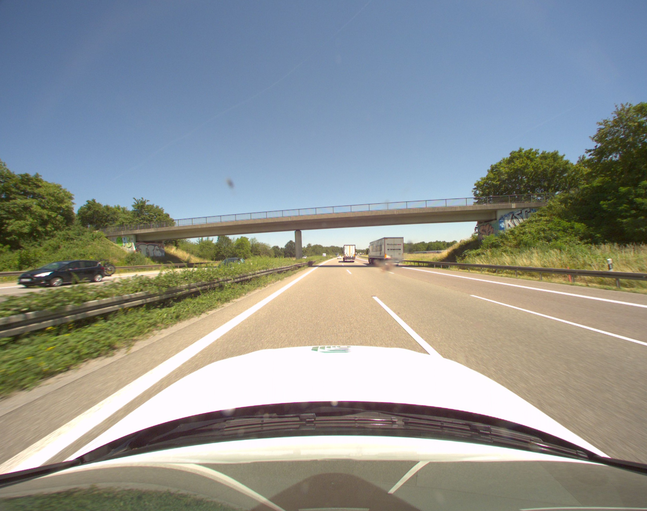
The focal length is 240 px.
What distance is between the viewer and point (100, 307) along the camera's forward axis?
495 cm

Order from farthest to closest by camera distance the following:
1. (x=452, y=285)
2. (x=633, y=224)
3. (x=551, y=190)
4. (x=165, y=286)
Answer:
(x=551, y=190) > (x=633, y=224) > (x=452, y=285) > (x=165, y=286)

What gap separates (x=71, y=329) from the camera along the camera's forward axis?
4.28 m

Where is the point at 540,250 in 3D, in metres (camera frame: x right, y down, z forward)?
(19.33, -0.31, 22.04)

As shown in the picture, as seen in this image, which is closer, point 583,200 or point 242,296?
point 242,296

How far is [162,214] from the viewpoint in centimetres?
4939

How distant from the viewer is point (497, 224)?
29928 mm

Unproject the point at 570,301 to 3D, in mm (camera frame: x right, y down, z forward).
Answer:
(7825, 1499, 7795)

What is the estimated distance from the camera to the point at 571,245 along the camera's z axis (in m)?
21.5

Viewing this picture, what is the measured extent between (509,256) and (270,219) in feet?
90.7

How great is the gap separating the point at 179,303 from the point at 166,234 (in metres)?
39.0

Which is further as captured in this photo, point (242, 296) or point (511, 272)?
point (511, 272)

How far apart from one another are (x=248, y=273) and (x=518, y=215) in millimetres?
32180

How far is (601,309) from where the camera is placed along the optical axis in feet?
21.7

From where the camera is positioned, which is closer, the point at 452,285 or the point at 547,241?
the point at 452,285

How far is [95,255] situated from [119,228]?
17.1 m

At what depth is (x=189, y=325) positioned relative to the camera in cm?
540

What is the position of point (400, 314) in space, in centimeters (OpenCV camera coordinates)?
(183, 152, 615)

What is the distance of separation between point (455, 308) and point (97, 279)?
72.1 feet

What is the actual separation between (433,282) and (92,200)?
211ft

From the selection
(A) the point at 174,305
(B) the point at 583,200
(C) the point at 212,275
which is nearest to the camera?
(A) the point at 174,305

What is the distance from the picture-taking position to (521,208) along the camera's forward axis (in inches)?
1139

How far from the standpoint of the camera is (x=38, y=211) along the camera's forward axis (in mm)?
32643
